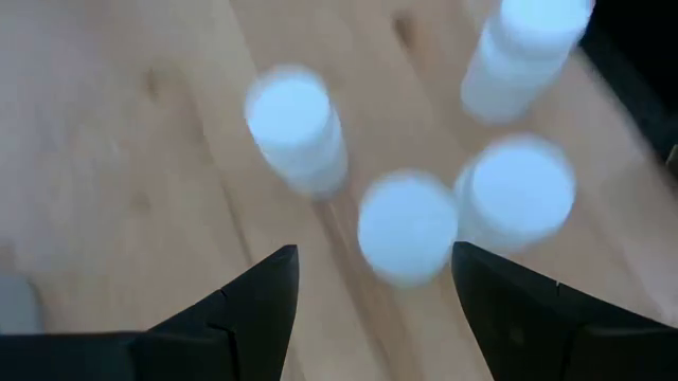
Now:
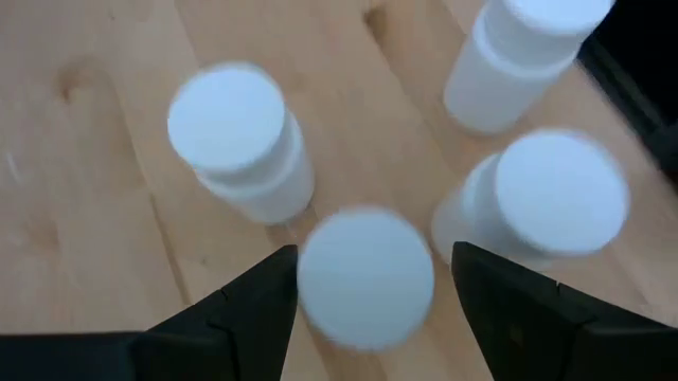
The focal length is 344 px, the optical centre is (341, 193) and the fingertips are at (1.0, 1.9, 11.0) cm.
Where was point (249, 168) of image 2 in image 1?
[302, 146]
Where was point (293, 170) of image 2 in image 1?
[334, 156]
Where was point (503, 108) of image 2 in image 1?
[508, 102]
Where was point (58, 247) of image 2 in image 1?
[148, 211]
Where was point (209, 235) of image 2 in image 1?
[265, 206]
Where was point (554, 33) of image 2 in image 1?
[544, 41]
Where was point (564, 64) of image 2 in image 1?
[555, 66]
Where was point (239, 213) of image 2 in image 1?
[293, 188]
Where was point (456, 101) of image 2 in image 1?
[471, 96]
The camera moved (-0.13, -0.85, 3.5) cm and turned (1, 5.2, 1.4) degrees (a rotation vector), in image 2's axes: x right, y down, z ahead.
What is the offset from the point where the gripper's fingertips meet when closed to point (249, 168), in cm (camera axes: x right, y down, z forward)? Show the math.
Match in image 1: (302, 146)
Lens distortion: small
Corrected for the turn = (302, 146) rotated by (-1, -5.2, -1.4) degrees = (269, 153)
Disparity in x = 269 - 249 = 20 px
Pixels from centre = 269 - 341 = -72 px
Depth = (focal length * move right - pixels from centre * move ahead) / disparity = (344 * (-0.13) - (-72) * 3.5) / 20 = (-44.72 - (-252)) / 20 = 207.28 / 20 = 10.4 cm
Right of the camera = (x - centre x) * depth / focal length = (249 - 341) * 10.4 / 344 = -2.8 cm
Down from the camera = (y - centre y) * depth / focal length = (168 - 193) * 10.4 / 344 = -0.8 cm
Offset = (right, down, depth) - fingertips = (-2.8, -0.8, 10.4) - (1.0, 1.9, 11.0) = (-3.8, -2.7, -0.6) cm
Is that point where the fingertips would close? no
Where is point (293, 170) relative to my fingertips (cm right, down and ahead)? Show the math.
Match in image 1: (334, 156)
Lens distortion: small
Corrected for the turn = (334, 156) rotated by (-1, -5.2, -1.4) degrees = (302, 162)
Disparity in x = 302 - 293 = 9 px, too small to triangulate
Estimated depth ~ 12.0 cm
Right of the camera = (x - centre x) * depth / focal length = (293 - 341) * 12.0 / 344 = -1.7 cm
Down from the camera = (y - centre y) * depth / focal length = (170 - 193) * 12.0 / 344 = -0.8 cm
Offset = (right, down, depth) - fingertips = (-1.7, -0.8, 12.0) - (1.0, 1.9, 11.0) = (-2.7, -2.7, 1.0) cm
Is that point where the fingertips would close? no
